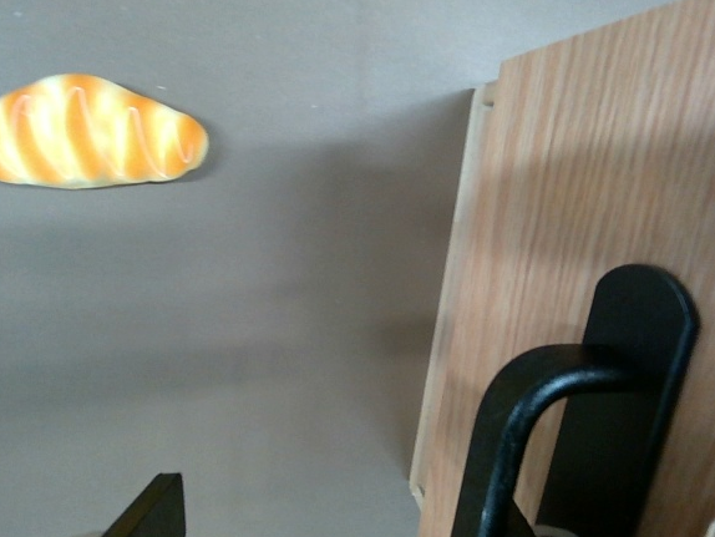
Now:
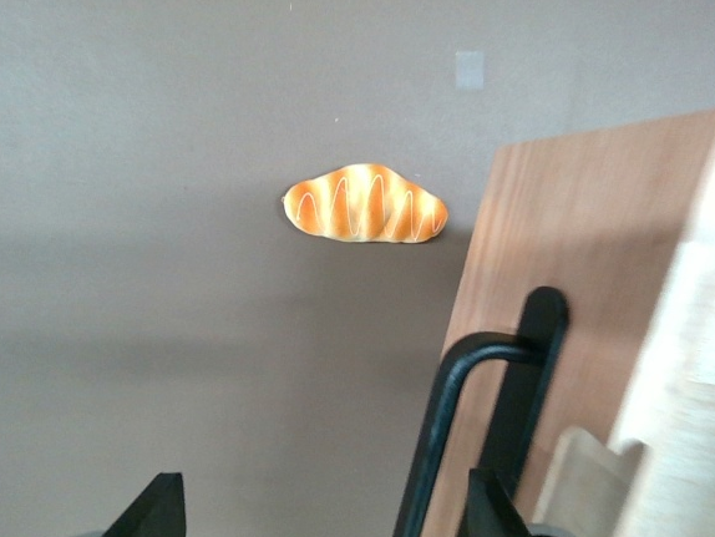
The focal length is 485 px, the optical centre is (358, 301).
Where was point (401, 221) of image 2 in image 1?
[129, 151]
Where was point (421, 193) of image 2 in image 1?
[155, 110]
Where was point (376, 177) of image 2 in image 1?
[73, 91]
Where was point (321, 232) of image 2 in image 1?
[18, 177]
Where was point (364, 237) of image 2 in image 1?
[86, 179]
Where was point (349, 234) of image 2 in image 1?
[60, 177]
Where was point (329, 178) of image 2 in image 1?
[6, 99]
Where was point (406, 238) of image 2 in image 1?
[151, 175]
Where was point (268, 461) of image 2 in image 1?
[49, 481]
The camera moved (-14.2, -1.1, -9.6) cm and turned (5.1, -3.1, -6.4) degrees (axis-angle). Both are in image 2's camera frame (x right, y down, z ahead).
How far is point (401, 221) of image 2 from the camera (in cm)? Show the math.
Same point in image 1: (129, 151)
Lens distortion: small
Corrected for the turn = (129, 151) rotated by (-5.1, 3.1, 6.4) degrees = (180, 178)
Parallax in x = 180 - 401 = -221 px
Pixels from centre = 180 - 358 = -178 px
Depth = (focal length × move right - pixels from centre × move ahead) / parallax = (485 × (-14.2) - (-178) × (-9.6)) / (-221) = (-6887 - 1708.8) / (-221) = -8595.8 / (-221) = 38.9 cm
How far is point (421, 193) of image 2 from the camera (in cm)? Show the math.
Same point in image 1: (155, 110)
Lens distortion: small
Corrected for the turn = (155, 110) rotated by (-5.1, 3.1, 6.4) degrees = (210, 143)
Parallax in x = 210 - 421 = -211 px
Pixels from centre = 210 - 358 = -148 px
Depth = (focal length × move right - pixels from centre × move ahead) / parallax = (485 × (-14.2) - (-148) × (-9.6)) / (-211) = (-6887 - 1420.8) / (-211) = -8307.8 / (-211) = 39.4 cm
